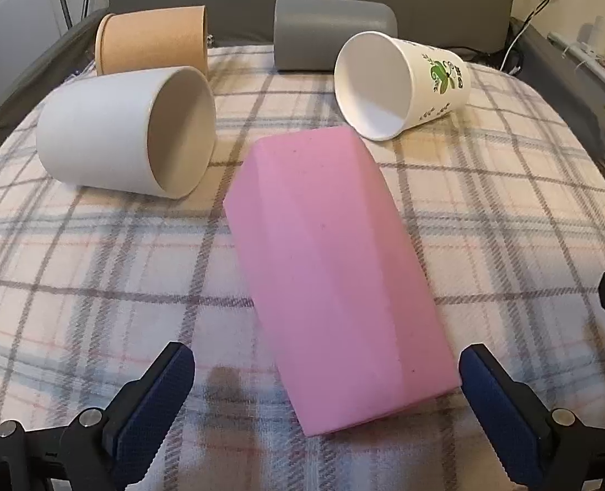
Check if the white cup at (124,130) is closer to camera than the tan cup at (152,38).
Yes
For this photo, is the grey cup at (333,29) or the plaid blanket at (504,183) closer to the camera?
The plaid blanket
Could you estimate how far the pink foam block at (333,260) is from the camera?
10.4 cm
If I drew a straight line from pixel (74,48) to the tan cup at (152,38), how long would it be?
81.7 cm
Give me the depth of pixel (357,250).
10.5 cm
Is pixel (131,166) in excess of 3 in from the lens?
Yes
